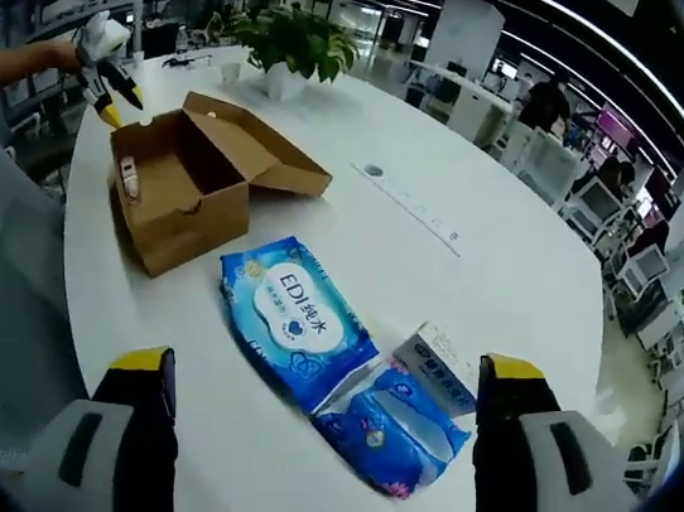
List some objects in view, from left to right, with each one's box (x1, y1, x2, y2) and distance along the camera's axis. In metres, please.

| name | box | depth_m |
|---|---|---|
| brown cardboard box | [111, 92, 332, 276] | 0.425 |
| small white object | [120, 156, 139, 199] | 0.359 |
| blue wet wipes pack | [221, 237, 377, 414] | 0.267 |
| white paper cup | [221, 63, 241, 86] | 0.739 |
| green potted plant | [230, 6, 357, 101] | 0.598 |
| blue wet wipes pack | [313, 362, 469, 498] | 0.175 |
| white ruler | [351, 163, 462, 259] | 0.541 |
| small white box | [394, 322, 478, 417] | 0.235 |
| white office chair | [498, 119, 536, 173] | 2.007 |

